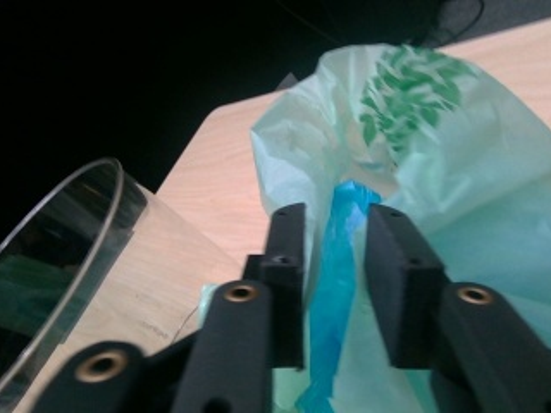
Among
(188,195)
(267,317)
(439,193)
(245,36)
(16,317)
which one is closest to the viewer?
(267,317)

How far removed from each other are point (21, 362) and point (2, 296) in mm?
152

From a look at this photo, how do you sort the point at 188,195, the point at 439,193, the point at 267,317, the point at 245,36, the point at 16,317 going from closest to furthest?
the point at 267,317
the point at 439,193
the point at 16,317
the point at 188,195
the point at 245,36

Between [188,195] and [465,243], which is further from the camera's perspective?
[188,195]

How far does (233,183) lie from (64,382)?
0.403m

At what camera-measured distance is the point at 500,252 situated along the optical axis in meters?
0.121

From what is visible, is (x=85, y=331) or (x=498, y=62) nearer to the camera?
(x=85, y=331)

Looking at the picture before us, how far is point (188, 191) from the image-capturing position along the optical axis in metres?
0.512

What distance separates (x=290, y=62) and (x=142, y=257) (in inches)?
57.85

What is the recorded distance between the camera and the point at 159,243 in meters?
0.202

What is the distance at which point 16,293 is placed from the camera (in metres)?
0.268

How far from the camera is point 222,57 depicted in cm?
129.3

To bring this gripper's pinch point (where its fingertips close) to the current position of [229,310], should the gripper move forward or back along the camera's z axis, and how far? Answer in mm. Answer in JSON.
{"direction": "back", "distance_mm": 47}

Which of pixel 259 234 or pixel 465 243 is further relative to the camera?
pixel 259 234

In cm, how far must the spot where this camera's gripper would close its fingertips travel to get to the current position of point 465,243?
4.9

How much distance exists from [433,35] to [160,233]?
1683 millimetres

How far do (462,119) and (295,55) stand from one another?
150.3 centimetres

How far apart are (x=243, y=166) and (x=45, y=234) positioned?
23.5 centimetres

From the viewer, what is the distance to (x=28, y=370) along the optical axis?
0.143 m

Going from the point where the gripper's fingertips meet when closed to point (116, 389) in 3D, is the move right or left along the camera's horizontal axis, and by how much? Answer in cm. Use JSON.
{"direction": "left", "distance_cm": 3.8}

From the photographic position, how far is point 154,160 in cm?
115.1

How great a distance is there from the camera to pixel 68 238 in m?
0.277

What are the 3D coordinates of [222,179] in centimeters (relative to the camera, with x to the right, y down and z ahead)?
(-6.5, -3.3, 47.2)

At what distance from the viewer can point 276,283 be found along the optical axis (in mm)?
75

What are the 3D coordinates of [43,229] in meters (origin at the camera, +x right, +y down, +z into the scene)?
(-0.162, 0.016, 0.272)

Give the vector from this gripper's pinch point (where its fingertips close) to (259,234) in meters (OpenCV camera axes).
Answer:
(-0.031, 0.021, 0.252)

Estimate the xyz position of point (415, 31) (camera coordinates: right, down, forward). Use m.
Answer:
(0.574, -0.715, 1.489)
